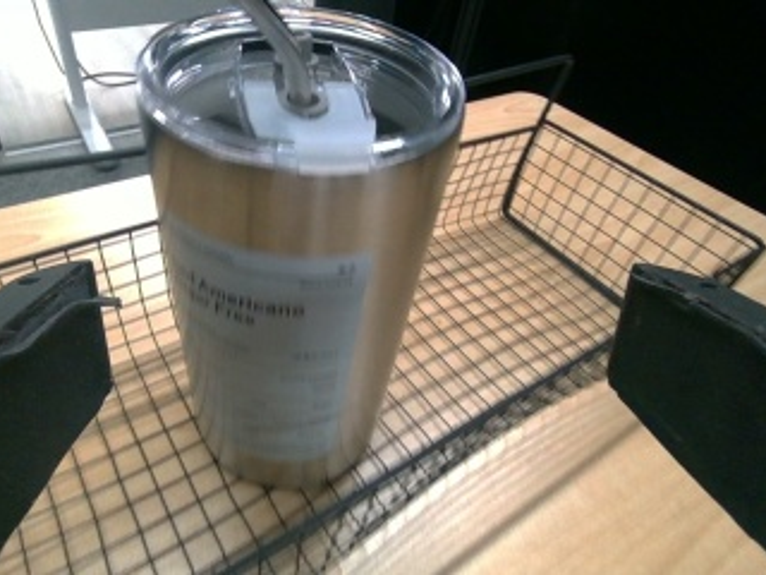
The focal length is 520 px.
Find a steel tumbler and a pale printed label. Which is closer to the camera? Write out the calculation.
Steel tumbler: at (298, 252), depth ≈ 13.0 cm
Pale printed label: at (266, 348), depth ≈ 15.6 cm
Comparison: 13.0 < 15.6
Closer to the camera: steel tumbler
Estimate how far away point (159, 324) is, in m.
0.281
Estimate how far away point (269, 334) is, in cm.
15.1
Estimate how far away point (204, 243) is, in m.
0.136
